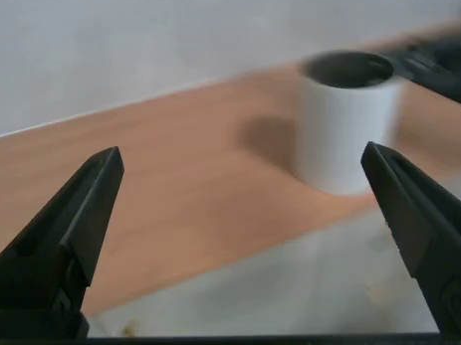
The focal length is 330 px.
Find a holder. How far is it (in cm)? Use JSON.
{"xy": [346, 121], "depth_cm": 47.4}
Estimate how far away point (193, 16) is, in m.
0.861
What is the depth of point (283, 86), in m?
0.884
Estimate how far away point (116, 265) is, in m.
0.488
